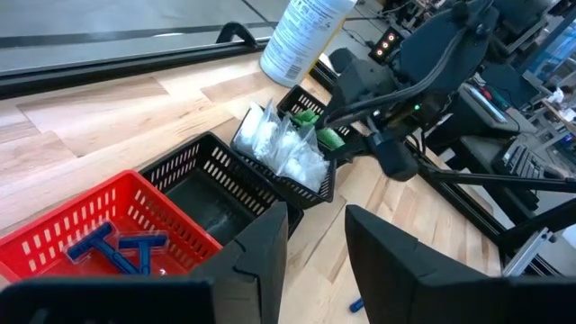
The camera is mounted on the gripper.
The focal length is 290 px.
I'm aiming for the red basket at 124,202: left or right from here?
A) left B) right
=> A
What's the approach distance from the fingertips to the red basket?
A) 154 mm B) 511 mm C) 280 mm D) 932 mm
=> A
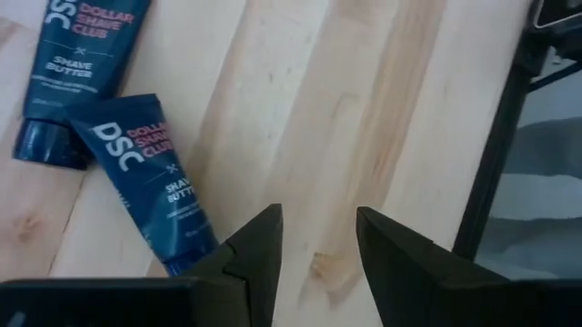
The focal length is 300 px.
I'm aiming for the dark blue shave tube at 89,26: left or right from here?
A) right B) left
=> B
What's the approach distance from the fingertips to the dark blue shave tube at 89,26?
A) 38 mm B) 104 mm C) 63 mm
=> C
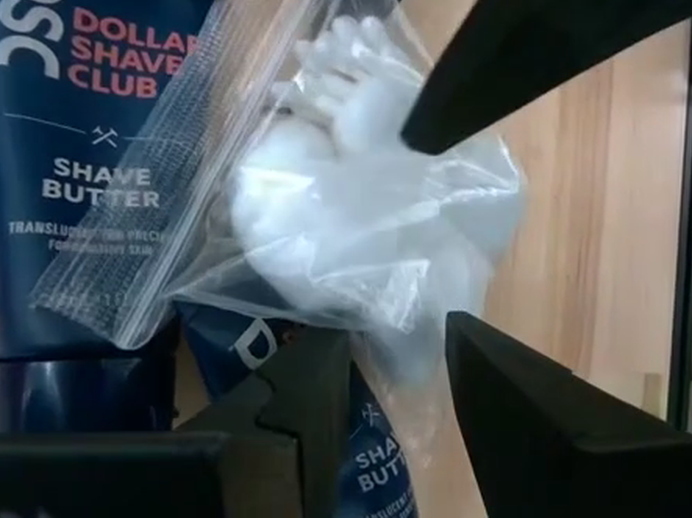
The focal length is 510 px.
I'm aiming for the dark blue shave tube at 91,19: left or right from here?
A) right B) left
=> B
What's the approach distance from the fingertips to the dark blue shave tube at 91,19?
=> 8 mm.
